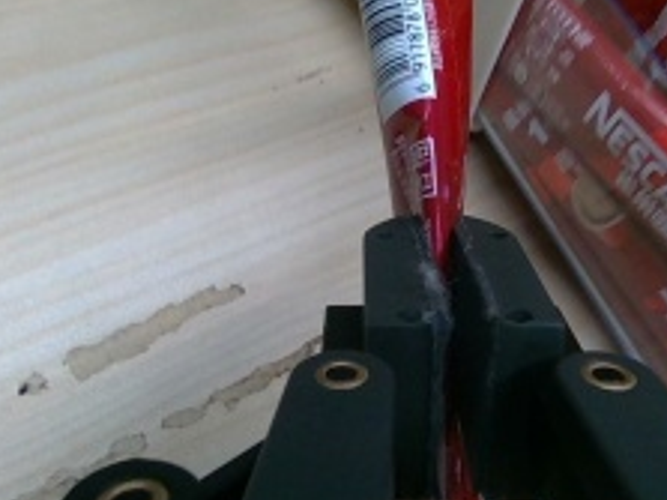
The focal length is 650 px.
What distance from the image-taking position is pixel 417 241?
0.309ft

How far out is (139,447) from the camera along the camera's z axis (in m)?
0.150

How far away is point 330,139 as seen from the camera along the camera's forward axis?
7.76 inches

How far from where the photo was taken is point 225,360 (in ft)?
0.530

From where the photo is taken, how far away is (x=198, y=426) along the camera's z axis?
6.04 inches

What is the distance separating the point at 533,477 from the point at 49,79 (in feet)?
0.586

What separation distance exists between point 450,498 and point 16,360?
114mm

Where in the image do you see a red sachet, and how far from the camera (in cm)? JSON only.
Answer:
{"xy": [423, 64], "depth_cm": 9.7}

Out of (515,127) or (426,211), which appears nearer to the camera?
(426,211)

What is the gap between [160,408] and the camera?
0.507ft

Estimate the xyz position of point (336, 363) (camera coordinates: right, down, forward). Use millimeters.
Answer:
(0, 12, 71)

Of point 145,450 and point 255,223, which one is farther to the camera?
point 255,223

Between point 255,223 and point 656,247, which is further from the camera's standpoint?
point 255,223

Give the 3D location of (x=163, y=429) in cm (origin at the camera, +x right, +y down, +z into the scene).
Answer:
(-3.9, 4.1, 15.3)

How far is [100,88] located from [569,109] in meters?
0.135

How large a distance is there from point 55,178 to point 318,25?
9.9 centimetres

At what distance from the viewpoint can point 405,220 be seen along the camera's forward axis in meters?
0.100

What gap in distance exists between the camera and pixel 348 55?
0.215 metres
